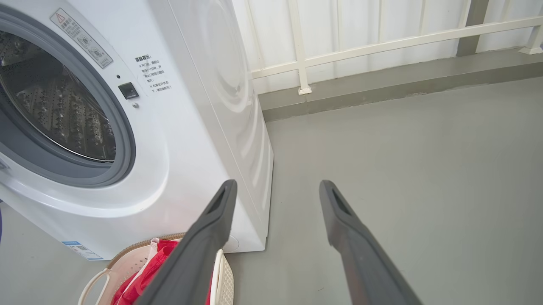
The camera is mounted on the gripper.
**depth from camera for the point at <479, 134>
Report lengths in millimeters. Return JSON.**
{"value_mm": 681}

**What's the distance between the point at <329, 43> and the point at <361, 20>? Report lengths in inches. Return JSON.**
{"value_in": 6.9}

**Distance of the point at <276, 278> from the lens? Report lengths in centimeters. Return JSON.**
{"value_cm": 48.4}

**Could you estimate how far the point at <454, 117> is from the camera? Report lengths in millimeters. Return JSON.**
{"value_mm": 782}

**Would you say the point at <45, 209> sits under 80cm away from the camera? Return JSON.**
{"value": true}

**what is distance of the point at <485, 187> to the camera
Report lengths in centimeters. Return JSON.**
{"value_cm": 53.0}

